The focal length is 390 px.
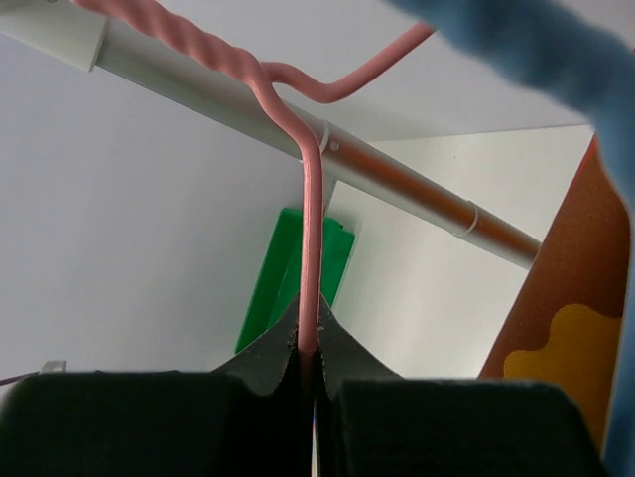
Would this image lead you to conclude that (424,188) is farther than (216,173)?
No

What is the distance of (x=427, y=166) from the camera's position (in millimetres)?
639

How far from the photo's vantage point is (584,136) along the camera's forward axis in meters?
0.437

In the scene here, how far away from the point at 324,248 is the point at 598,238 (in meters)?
0.591

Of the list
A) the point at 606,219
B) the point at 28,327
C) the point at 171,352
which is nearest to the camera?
the point at 606,219

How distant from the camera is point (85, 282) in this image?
74.6cm

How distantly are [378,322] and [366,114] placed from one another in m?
0.348

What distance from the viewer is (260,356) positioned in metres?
0.085

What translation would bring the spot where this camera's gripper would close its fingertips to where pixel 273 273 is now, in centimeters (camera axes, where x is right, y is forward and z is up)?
(-10.1, 77.6, -5.5)

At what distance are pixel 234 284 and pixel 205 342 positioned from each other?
5.79 inches

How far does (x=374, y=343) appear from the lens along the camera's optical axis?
631 mm

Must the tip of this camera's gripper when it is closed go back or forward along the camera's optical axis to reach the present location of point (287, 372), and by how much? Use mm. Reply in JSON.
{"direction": "back", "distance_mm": 72}

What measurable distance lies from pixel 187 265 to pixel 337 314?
346mm

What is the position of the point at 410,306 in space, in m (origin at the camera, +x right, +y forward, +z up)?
(0.140, 0.588, -0.098)

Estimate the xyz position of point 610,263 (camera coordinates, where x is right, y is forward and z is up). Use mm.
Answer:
(96, 126, -7)

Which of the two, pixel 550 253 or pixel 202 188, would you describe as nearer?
pixel 550 253

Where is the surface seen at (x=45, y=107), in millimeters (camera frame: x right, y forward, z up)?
(-471, 664, 231)

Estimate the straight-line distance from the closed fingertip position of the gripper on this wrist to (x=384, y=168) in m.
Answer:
0.078

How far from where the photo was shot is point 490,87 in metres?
0.439

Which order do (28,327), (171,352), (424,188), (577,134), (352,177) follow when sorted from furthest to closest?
(171,352)
(28,327)
(577,134)
(424,188)
(352,177)

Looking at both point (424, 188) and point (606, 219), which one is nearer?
point (606, 219)

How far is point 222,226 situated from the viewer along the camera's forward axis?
0.858 meters

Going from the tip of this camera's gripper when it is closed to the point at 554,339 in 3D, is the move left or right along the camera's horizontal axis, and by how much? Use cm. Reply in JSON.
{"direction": "right", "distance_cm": 8.6}

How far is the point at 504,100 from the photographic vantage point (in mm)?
459

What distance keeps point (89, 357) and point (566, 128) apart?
2.945ft

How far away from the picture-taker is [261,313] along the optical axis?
3.047ft

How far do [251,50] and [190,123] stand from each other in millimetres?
289
